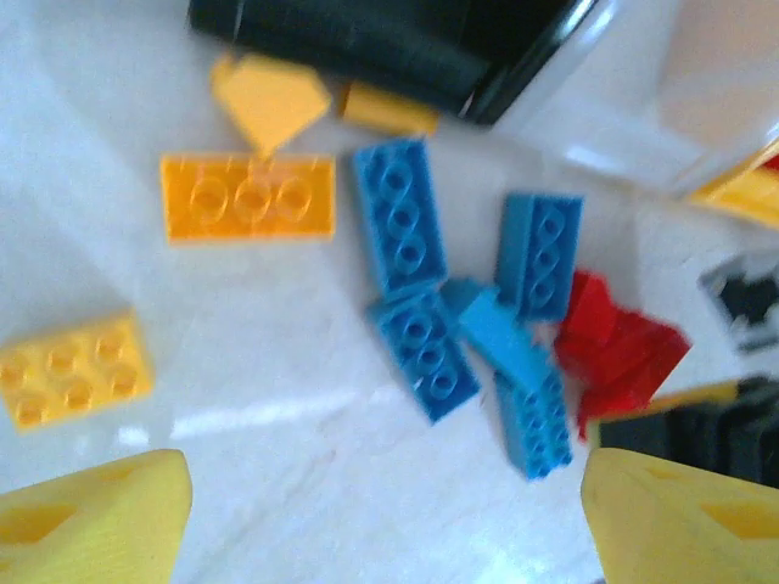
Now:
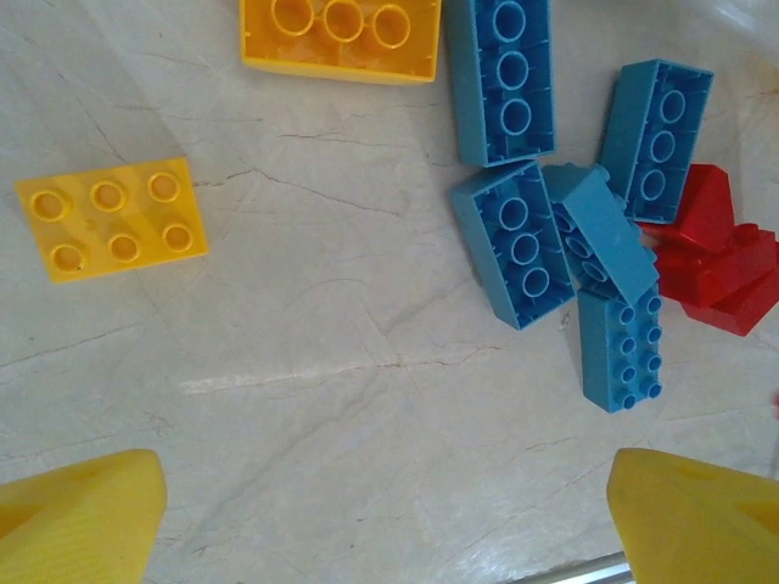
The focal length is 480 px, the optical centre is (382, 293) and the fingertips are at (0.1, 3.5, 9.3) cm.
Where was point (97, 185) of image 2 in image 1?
[55, 348]
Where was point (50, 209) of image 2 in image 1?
[15, 374]
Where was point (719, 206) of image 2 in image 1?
[599, 304]
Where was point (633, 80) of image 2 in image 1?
[516, 208]
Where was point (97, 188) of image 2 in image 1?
[54, 351]
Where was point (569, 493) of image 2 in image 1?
[506, 548]
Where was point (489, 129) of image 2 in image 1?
[388, 266]
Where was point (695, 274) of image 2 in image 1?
[591, 359]
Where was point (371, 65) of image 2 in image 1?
[281, 227]
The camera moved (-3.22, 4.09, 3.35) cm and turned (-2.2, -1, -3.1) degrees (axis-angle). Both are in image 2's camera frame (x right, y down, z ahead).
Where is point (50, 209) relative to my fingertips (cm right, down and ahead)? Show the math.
In image 1: (15, 374)
Lens distortion: small
With the camera's turn undone = (15, 374) rotated by (2.2, 1, 3.1) degrees = (27, 335)
Shift in y = 335 - 209 = 126 px
Pixels from centre = 335 - 293 = 42 px
Depth = (focal length · move down - pixels from centre · move ahead) / shift = (480 · 4.09 - 42 · 3.35) / 126 = (1963.2 - 140.7) / 126 = 1822.5 / 126 = 14.5 cm
Right of the camera ≈ -10.2 cm
Down from the camera ≈ -2.6 cm
From the fingertips = (right, down, depth) - fingertips = (-10.2, -2.6, 14.5) - (0.1, 3.5, 9.3) = (-10.3, -6.1, 5.2) cm
Between the fingers? no
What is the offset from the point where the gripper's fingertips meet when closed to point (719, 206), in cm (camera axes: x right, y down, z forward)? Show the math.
In image 1: (599, 304)
Lens distortion: small
With the camera's turn undone = (599, 304) rotated by (2.2, 1, 3.1) degrees = (609, 298)
Shift in x = 609 - 719 = -110 px
Pixels from centre = 609 - 382 = 227 px
Depth = (focal length · move right - pixels from centre · move ahead) / shift = (480 · (-3.22) - 227 · 3.35) / (-110) = (-1545.6 - 760.45) / (-110) = -2306.05 / (-110) = 21.0 cm
Right of the camera ≈ 15.0 cm
Down from the camera ≈ -3.9 cm
From the fingertips = (right, down, depth) - fingertips = (15.0, -3.9, 21.0) - (0.1, 3.5, 9.3) = (14.9, -7.4, 11.7) cm
Between the fingers? no
